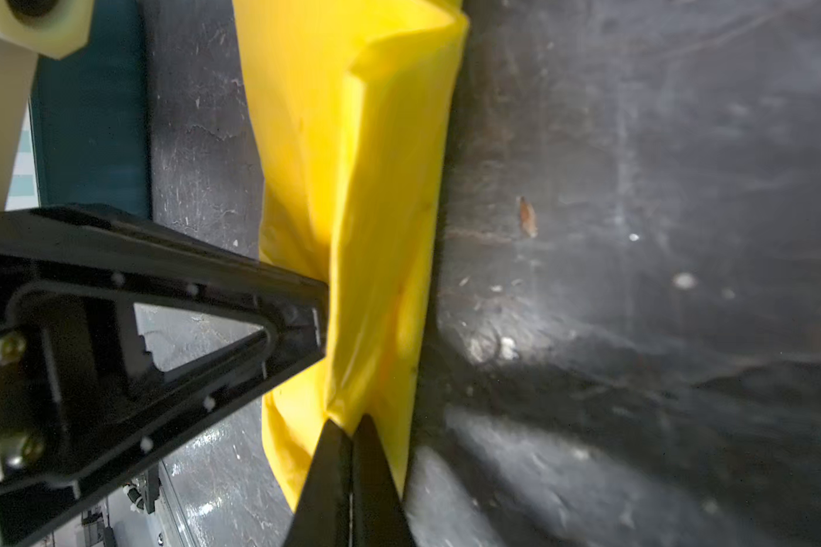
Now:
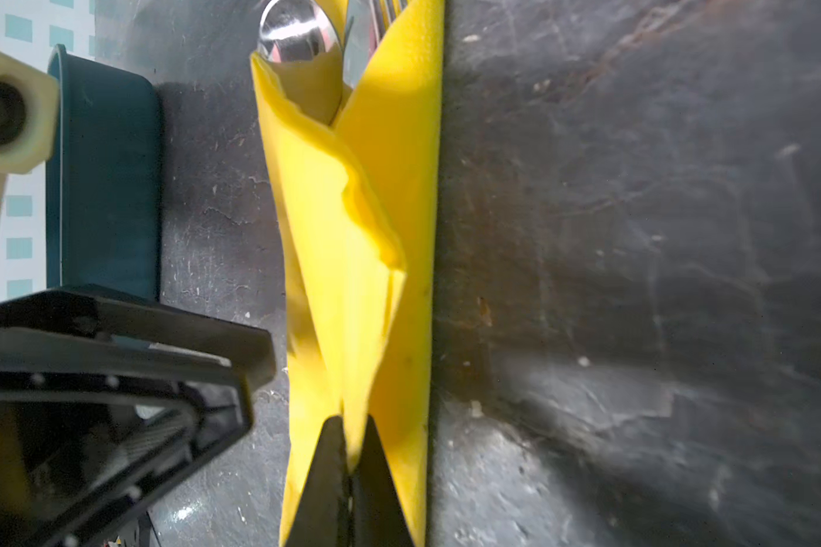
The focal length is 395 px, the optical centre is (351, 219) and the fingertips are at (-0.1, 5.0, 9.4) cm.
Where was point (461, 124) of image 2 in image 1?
out of view
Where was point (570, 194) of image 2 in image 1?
[685, 19]
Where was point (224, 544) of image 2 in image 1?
[222, 479]
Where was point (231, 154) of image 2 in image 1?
[212, 57]
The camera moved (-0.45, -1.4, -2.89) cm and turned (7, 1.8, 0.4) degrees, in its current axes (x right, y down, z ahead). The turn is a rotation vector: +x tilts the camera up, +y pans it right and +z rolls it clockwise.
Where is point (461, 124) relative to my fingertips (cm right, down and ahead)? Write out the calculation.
Match in image 1: out of view, so can't triangulate
Depth ≈ 10.8 cm
Right of the camera ≈ 3.0 cm
Down from the camera ≈ -2.4 cm
From the fingertips = (right, down, depth) - fingertips = (3.0, -2.4, 10.8) - (-0.1, 5.0, 9.4) = (3.1, -7.4, 1.4) cm
Is that point where the fingertips would close? no
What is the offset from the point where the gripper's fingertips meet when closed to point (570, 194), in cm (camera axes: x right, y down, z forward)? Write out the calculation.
Match in image 1: (685, 19)
Lens distortion: small
Corrected for the turn = (685, 19) rotated by (-7, -1.8, -0.4) degrees = (647, 78)
Parallax in y = 78 - 194 = -116 px
Pixels from centre = 78 - 219 = -141 px
Depth = (focal length * move down - pixels from centre * move ahead) / parallax = (395 * (-1.4) - (-141) * (-2.89)) / (-116) = (-553 - 407.49) / (-116) = -960.49 / (-116) = 8.3 cm
Right of the camera = (x - centre x) * depth / focal length = (570 - 351) * 8.3 / 395 = 4.6 cm
Down from the camera = (y - centre y) * depth / focal length = (194 - 219) * 8.3 / 395 = -0.5 cm
From the fingertips = (right, down, depth) - fingertips = (4.6, -0.5, 8.3) - (-0.1, 5.0, 9.4) = (4.7, -5.5, -1.1) cm
Is that point where the fingertips would close? no
